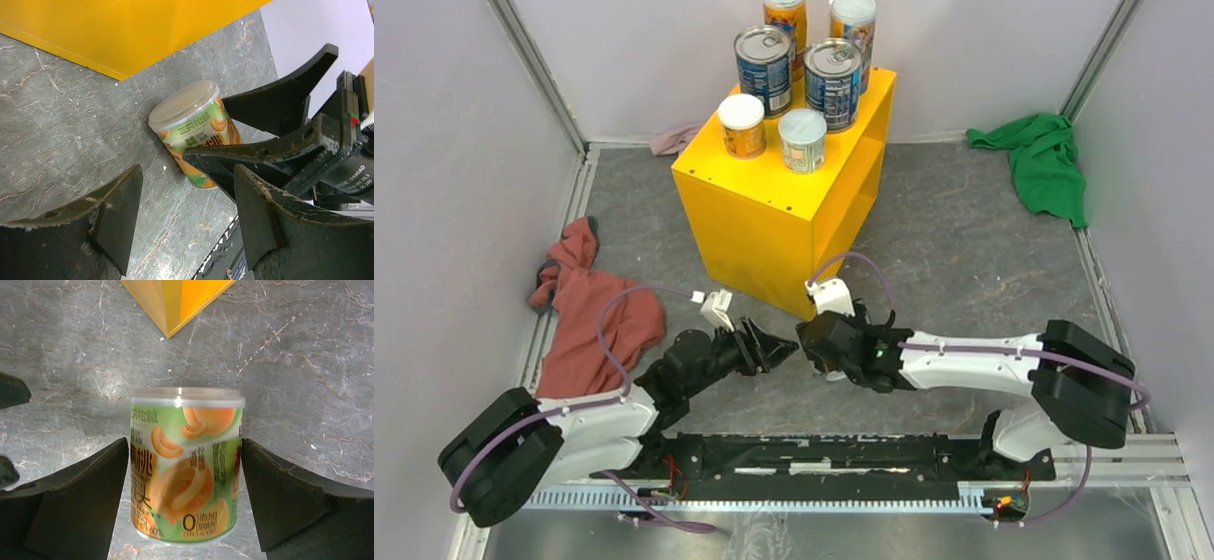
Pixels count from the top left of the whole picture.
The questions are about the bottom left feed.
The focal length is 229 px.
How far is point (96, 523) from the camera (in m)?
0.10
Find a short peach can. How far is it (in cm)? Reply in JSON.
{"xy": [184, 467], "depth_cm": 12.0}
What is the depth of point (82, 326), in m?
0.18
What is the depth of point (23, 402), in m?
0.13
